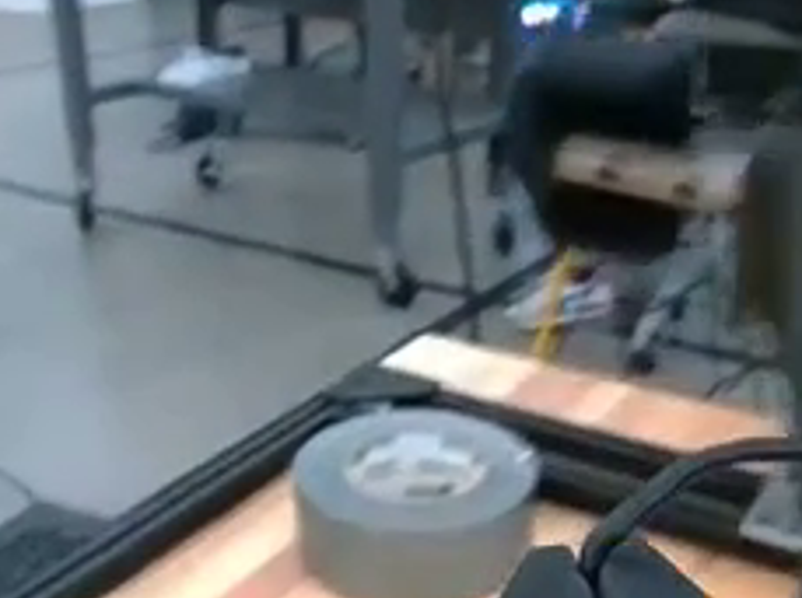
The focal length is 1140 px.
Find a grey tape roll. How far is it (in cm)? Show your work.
Position in the image: (415, 477)
Endpoints: (299, 508), (530, 508)
Size in the image = 530 - 299 = 231 px
Real size ≈ 12.3 cm
Distance from the camera = focal length * real size / size in the image = 1140 * 12.3 / 231 = 60.7 cm
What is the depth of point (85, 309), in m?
2.764
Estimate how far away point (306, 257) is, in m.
3.154
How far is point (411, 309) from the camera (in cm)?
284.2
